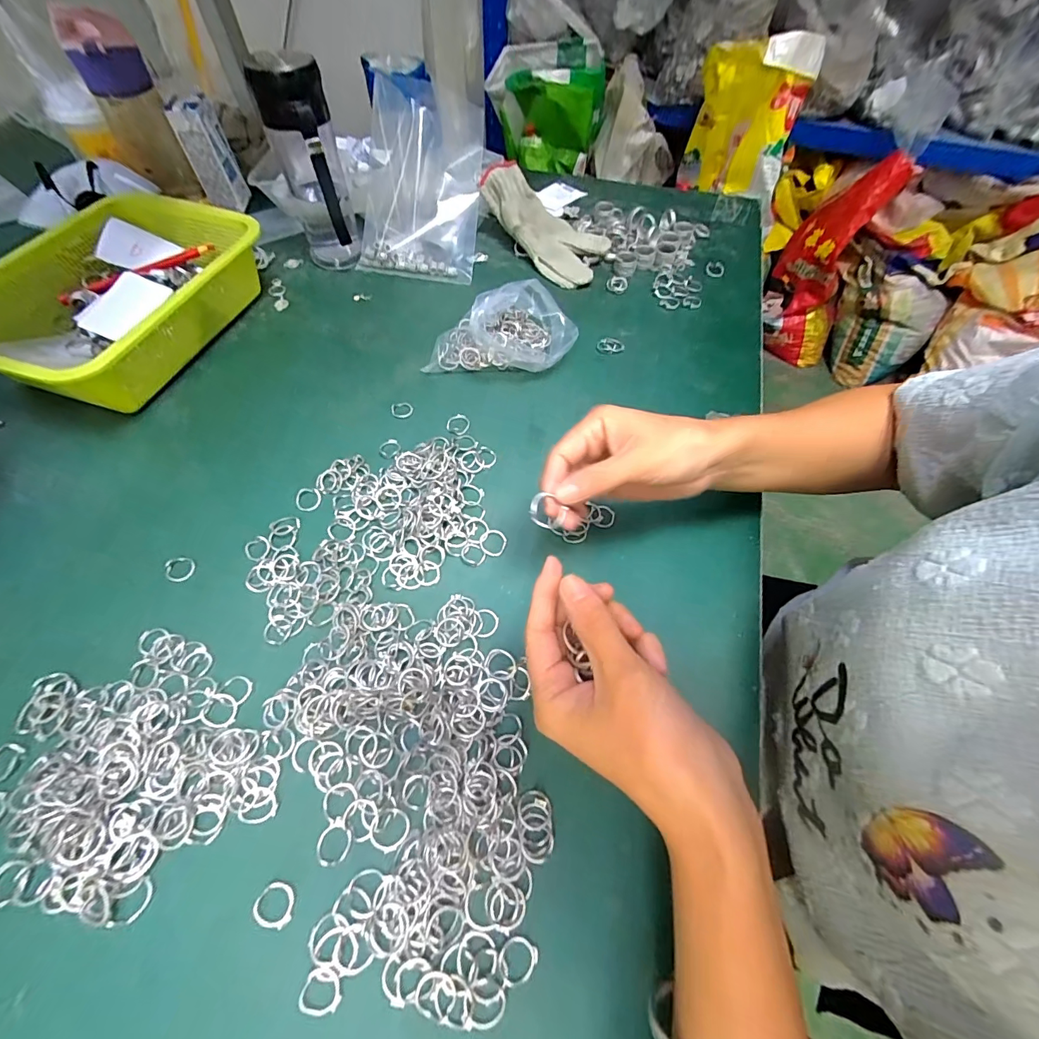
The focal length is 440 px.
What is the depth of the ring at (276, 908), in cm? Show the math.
Edges: (276, 880), (276, 930)
Actual size ≈ 2.8 cm
Apparent size = 930 − 880 = 50 px
Distance = focal length × actual size ÷ apparent size = 440 × 2.8 ÷ 50 = 24.6 cm
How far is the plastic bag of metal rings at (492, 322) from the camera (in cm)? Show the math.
Edges: (439, 336), (578, 337)
Actual size ≈ 14.0 cm
Apparent size = √((578 − 439)² + (337 − 336)²) = 139 px
Distance = focal length × actual size ÷ apparent size = 440 × 14.0 ÷ 139 = 44.3 cm
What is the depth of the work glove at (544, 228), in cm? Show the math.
Edges: (480, 182), (593, 274)
Actual size ≈ 18.6 cm
Apparent size = √((593 − 480)² + (274 − 182)²) = 146 px
Distance = focal length × actual size ÷ apparent size = 440 × 18.6 ÷ 146 = 56.1 cm
